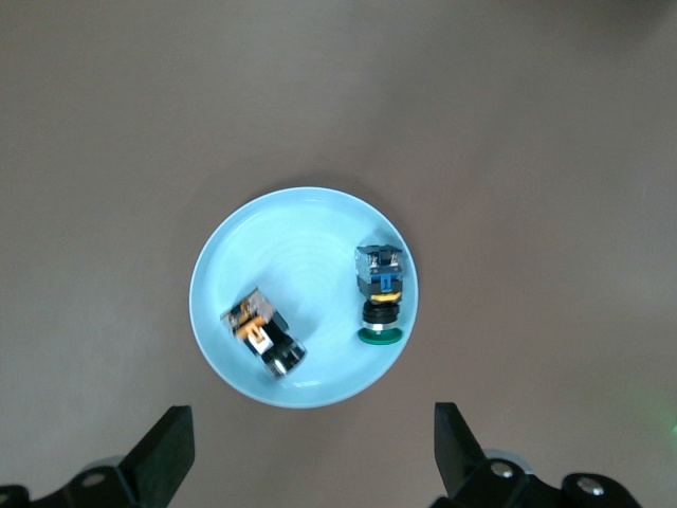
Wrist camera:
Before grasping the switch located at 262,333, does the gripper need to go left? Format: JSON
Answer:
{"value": true}
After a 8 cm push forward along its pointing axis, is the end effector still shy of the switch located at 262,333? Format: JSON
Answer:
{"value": true}
